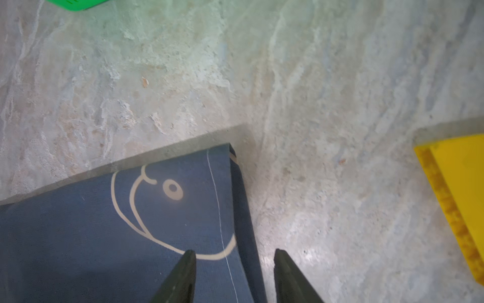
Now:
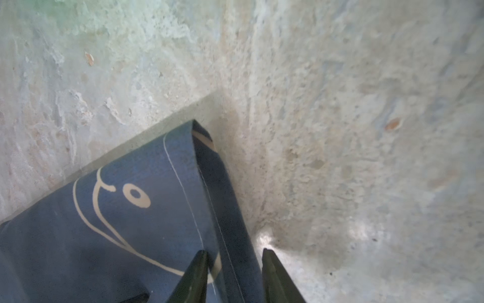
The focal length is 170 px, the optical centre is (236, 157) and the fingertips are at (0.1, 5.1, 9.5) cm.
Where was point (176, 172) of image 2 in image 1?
[212, 175]
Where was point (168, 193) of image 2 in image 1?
[202, 190]
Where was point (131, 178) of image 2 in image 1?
[173, 176]
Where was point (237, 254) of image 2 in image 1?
[245, 234]
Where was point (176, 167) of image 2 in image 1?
[214, 172]
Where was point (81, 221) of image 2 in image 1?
[112, 206]
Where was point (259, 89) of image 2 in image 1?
[270, 128]
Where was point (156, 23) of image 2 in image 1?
[207, 74]
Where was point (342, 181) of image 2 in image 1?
[315, 191]
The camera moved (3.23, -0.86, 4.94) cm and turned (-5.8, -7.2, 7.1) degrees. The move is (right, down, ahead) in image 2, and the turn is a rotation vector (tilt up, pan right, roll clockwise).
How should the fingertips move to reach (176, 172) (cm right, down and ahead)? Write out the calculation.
In image 1: (212, 175)
Lens distortion: small
Without the rotation = (212, 175) rotated by (5.8, 7.2, -7.1) degrees = (235, 159)
Disparity in x = 235 − 176 = 59 px
Pixels from centre = 235 − 236 = -1 px
Depth = (focal length × move right − pixels from centre × move ahead) ÷ disparity = (170 × 3.23 − (-1) × 4.94) ÷ 59 = (549.1 − (-4.94)) ÷ 59 = 554.04 ÷ 59 = 9.4 cm
Right of the camera = (x − centre x) × depth ÷ focal length = (176 − 236) × 9.4 ÷ 170 = -3.3 cm
Down from the camera = (y − centre y) × depth ÷ focal length = (172 − 157) × 9.4 ÷ 170 = 0.8 cm
From the fingertips = (right, down, depth) − fingertips = (-3.3, 0.8, 9.4) − (0.1, 5.1, 9.5) = (-3.4, -4.3, -0.1) cm
Between the fingers? no
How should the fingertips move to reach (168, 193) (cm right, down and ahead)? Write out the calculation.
In image 1: (202, 190)
Lens distortion: small
Without the rotation = (202, 190) rotated by (5.8, 7.2, -7.1) degrees = (227, 175)
Disparity in x = 227 − 168 = 59 px
Pixels from centre = 227 − 236 = -9 px
Depth = (focal length × move right − pixels from centre × move ahead) ÷ disparity = (170 × 3.23 − (-9) × 4.94) ÷ 59 = (549.1 − (-44.46)) ÷ 59 = 593.56 ÷ 59 = 10.1 cm
Right of the camera = (x − centre x) × depth ÷ focal length = (168 − 236) × 10.1 ÷ 170 = -4.0 cm
Down from the camera = (y − centre y) × depth ÷ focal length = (193 − 157) × 10.1 ÷ 170 = 2.1 cm
From the fingertips = (right, down, depth) − fingertips = (-4.0, 2.1, 10.1) − (0.1, 5.1, 9.5) = (-4.1, -3.0, 0.6) cm
Between the fingers? no
